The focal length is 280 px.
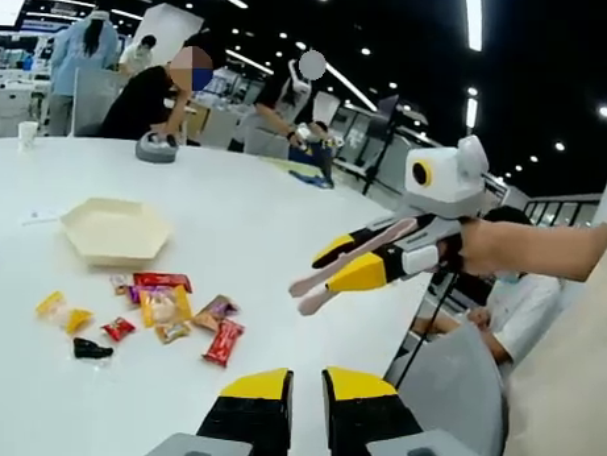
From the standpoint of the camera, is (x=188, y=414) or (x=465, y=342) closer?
(x=188, y=414)

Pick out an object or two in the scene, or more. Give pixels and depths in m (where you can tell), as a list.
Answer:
- white cup (28, 132)
- grey chair (452, 376): 0.313 m
- red wrapper (223, 342): 0.330 m
- beige hexagonal container (116, 231): 0.434 m

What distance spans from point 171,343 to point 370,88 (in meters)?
5.84

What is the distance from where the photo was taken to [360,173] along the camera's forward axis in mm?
2210

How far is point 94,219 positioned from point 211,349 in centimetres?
35.3

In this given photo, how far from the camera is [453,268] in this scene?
26.4cm

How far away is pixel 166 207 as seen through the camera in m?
0.61

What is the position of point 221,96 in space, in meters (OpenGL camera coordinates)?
(-1.683, 2.733, -5.176)

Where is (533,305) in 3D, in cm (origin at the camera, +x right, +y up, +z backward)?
(63.6, -20.4, -55.1)

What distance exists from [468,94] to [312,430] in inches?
178.30

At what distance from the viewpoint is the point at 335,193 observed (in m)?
1.61

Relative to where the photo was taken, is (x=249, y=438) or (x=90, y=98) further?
(x=90, y=98)

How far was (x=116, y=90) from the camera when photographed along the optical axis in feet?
3.72

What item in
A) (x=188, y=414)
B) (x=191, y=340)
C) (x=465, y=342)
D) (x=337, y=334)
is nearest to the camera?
(x=188, y=414)

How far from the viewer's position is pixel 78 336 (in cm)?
23.0

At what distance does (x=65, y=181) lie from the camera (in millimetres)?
491

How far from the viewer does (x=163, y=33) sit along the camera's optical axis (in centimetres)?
396.9

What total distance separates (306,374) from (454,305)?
2.88 meters
